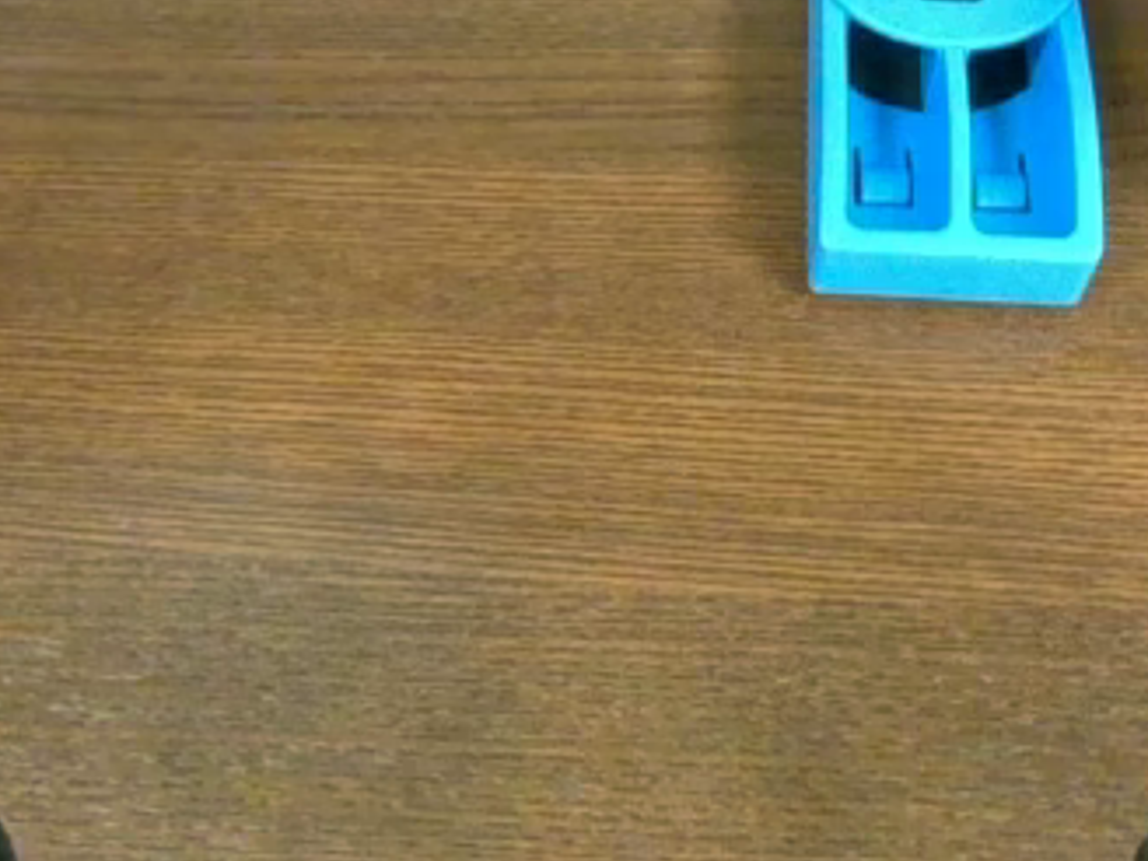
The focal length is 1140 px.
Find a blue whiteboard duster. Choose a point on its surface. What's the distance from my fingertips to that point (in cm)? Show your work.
Where the fingertips would meet: at (576, 860), depth ≈ 9.5 cm
Blue whiteboard duster: at (953, 92), depth ≈ 22.2 cm
Forward = object depth - fingertip depth = 22.2 - 9.5 = 12.7 cm
Right of the fingertips ≈ 7.2 cm
Down from the fingertips ≈ -10.5 cm
Straight-line distance = sqrt(forward^2 + right^2 + down^2) = sqrt(12.7^2 + 7.2^2 + (-10.5)^2) = 18.0 cm
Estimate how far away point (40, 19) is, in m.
0.28
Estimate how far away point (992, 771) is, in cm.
18.3
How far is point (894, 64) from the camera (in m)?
0.23
